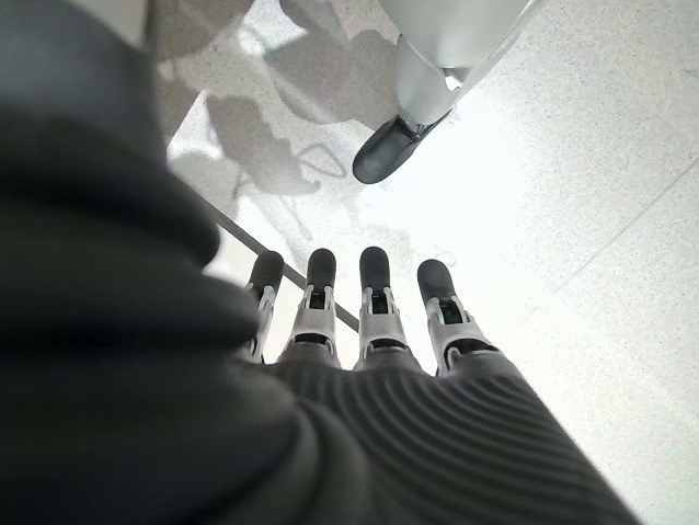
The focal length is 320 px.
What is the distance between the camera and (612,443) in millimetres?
539

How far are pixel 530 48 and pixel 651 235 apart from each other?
0.326m

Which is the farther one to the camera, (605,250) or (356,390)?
(605,250)

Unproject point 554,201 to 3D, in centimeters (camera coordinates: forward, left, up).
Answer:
(51.6, -30.5, 9.2)

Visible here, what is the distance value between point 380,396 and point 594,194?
58.3cm

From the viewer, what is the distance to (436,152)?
50.9 centimetres

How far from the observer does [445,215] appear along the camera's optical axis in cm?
52.3

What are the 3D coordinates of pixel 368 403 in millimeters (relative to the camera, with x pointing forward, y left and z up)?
(64, -4, -28)

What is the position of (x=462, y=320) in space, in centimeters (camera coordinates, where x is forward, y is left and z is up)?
(10.6, -3.5, -1.8)

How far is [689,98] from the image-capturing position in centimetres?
47.5

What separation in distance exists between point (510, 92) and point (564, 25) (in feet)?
0.338

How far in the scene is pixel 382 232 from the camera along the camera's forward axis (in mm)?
526

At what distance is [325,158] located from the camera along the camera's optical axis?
51.2 cm

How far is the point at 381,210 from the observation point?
1.715 feet

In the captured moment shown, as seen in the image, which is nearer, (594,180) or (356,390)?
(356,390)

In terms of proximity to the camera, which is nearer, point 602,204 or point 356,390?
point 356,390

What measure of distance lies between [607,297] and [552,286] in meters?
0.083

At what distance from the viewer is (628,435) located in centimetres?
53.6

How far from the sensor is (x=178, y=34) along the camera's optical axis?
485mm

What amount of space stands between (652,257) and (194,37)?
2.531 ft

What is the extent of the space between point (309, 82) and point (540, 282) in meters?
0.469
